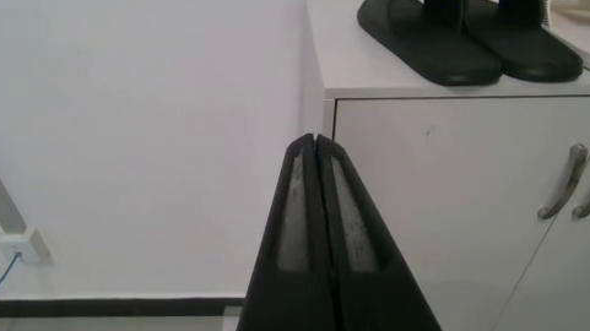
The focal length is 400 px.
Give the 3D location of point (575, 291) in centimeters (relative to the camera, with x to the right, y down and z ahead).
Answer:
(39.2, 17.6, 56.6)

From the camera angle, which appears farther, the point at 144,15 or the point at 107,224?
the point at 107,224

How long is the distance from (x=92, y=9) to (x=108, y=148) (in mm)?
247

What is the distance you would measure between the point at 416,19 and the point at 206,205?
1.762ft

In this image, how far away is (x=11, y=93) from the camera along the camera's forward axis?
25.24 inches

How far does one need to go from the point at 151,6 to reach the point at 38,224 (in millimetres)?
539

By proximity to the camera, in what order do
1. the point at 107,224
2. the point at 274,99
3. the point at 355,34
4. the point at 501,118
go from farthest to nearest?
the point at 107,224 > the point at 274,99 > the point at 355,34 > the point at 501,118

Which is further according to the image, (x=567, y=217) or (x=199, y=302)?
(x=199, y=302)

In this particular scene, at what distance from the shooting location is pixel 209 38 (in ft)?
2.003

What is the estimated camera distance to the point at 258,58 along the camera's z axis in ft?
2.067

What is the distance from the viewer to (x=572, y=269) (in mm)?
533

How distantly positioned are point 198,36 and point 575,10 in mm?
496

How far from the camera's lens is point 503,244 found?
49.1cm

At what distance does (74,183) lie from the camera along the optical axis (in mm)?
756

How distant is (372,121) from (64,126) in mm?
570

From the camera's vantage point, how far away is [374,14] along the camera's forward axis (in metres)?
0.430

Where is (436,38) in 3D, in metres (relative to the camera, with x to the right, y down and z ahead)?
(0.140, -0.127, 0.402)

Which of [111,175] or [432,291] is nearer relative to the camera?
[432,291]

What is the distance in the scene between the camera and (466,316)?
59.0cm

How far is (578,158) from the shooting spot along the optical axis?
40.5 centimetres

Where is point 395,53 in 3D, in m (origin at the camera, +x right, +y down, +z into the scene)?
(0.099, -0.111, 0.399)

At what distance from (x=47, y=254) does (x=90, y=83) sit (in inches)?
18.10

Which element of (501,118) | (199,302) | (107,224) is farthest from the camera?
(199,302)
